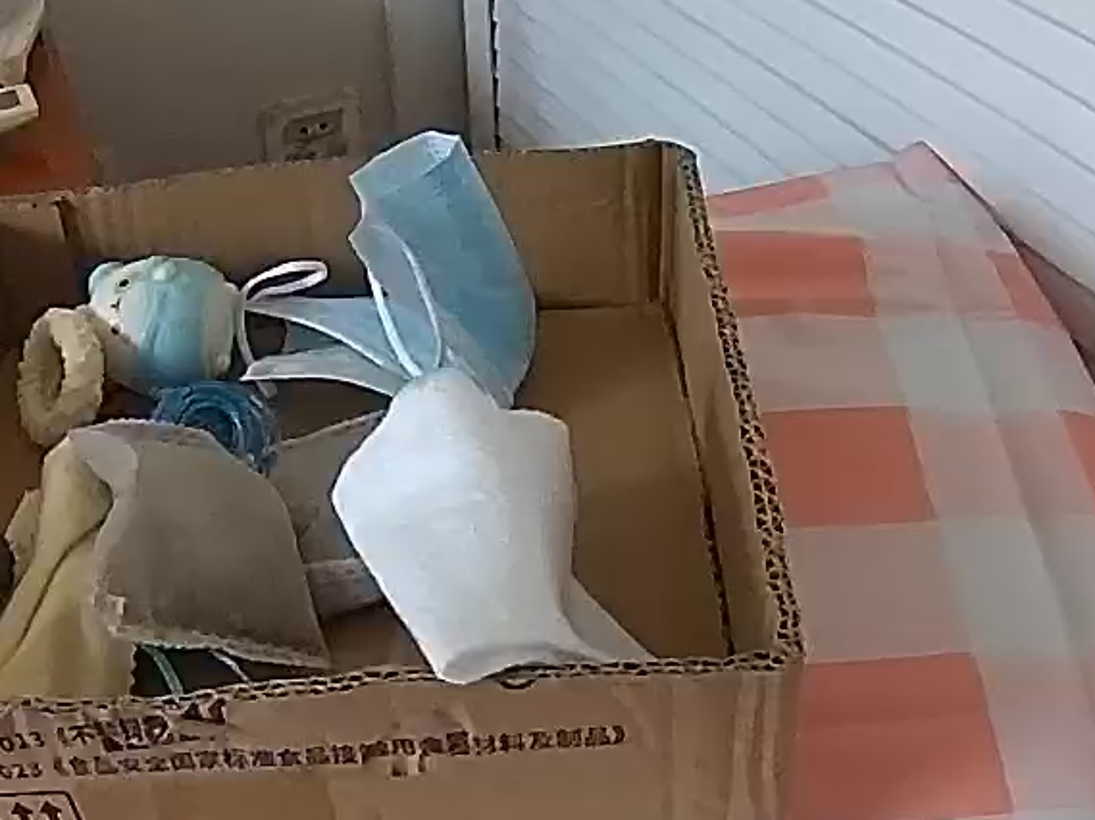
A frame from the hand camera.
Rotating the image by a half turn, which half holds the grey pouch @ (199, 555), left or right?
Right.

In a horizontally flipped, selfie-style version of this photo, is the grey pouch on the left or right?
Right.

